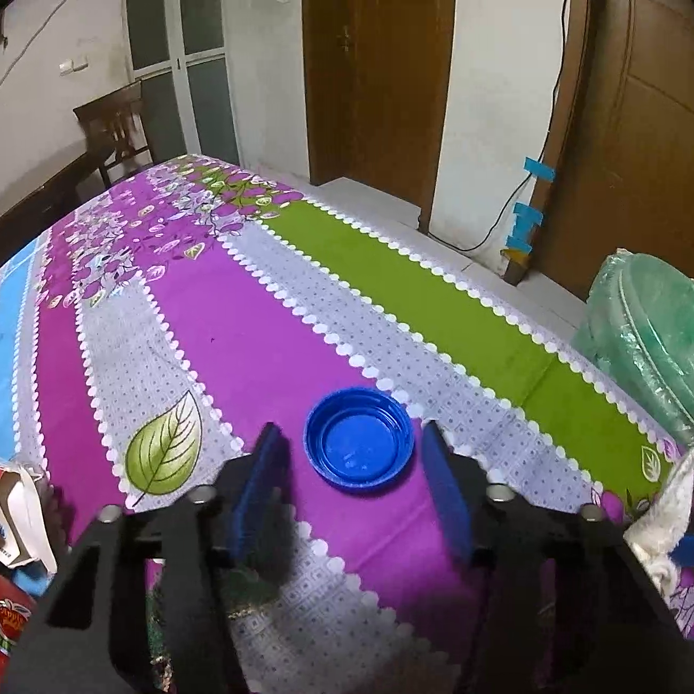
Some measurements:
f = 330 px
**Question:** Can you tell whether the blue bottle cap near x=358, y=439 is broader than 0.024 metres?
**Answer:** yes

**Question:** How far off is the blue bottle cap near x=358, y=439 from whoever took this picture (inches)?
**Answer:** 4.7 inches

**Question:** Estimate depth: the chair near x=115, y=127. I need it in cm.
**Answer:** 111.0 centimetres

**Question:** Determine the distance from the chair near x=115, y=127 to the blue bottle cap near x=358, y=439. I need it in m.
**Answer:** 2.085 metres

